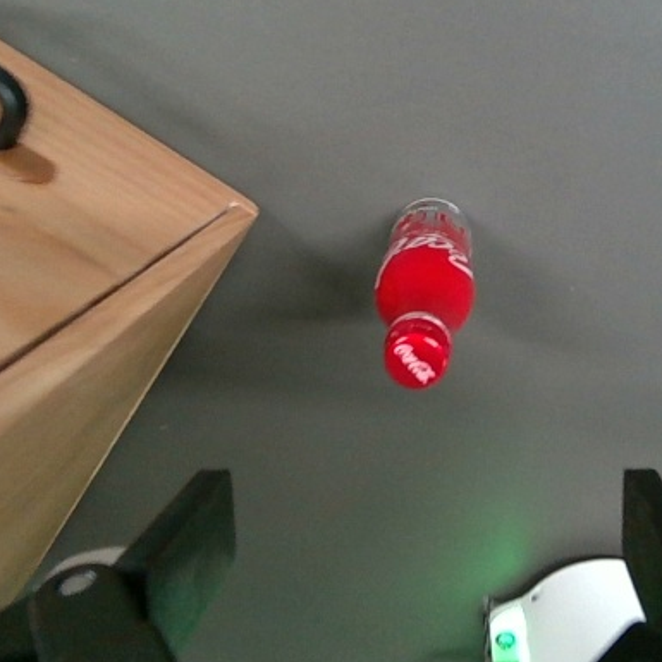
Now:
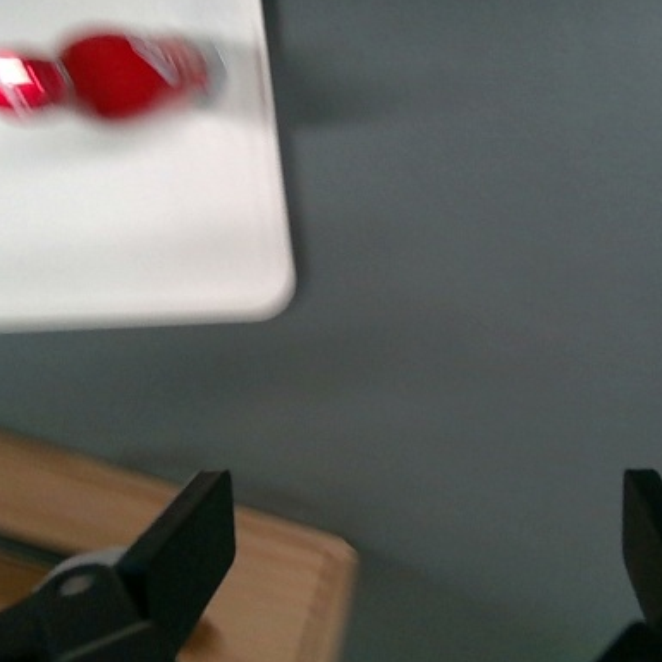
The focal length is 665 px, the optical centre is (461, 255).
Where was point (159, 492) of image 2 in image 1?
[27, 60]
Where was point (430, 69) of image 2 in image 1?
out of view
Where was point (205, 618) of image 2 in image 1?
[49, 161]
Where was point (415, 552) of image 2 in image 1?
[336, 246]
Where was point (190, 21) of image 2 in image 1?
out of view
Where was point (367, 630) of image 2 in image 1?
[251, 340]
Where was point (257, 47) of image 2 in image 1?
out of view
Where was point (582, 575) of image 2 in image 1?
[527, 328]
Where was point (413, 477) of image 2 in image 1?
[360, 138]
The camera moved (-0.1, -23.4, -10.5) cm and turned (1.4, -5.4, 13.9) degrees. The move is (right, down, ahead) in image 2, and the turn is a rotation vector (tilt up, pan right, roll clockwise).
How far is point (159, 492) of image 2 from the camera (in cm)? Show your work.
Same point in image 1: (27, 60)
Lens distortion: small
Without the rotation = (27, 60) rotated by (-1.4, 5.4, -13.9) degrees = (83, 183)
Disparity in y = 183 − 492 = -309 px
Pixels from centre = 183 − 255 = -72 px
Depth = (focal length × move down − pixels from centre × move ahead) ÷ disparity = (665 × (-23.4) − (-72) × (-10.5)) ÷ (-309) = (-15561 − 756) ÷ (-309) = -16317 ÷ (-309) = 52.8 cm
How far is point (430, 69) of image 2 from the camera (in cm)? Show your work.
Same point in image 1: out of view, so can't triangulate
Depth by eye ≈ 44.6 cm
